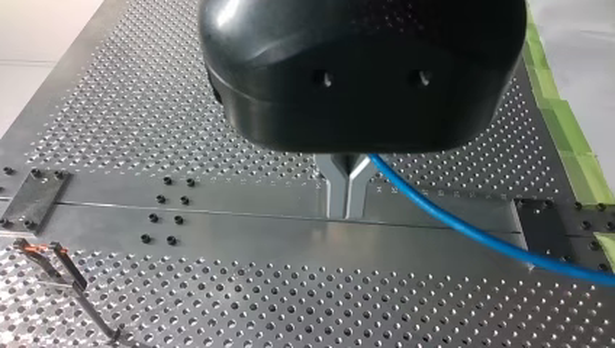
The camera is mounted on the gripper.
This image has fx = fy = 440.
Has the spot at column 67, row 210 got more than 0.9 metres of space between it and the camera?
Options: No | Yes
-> No
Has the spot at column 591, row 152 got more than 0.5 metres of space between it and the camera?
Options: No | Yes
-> Yes
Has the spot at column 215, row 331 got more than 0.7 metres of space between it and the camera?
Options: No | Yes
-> No
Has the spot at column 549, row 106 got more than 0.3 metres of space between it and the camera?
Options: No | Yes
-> Yes
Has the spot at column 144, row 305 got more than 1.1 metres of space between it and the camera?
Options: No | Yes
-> No
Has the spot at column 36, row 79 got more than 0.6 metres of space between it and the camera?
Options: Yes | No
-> Yes
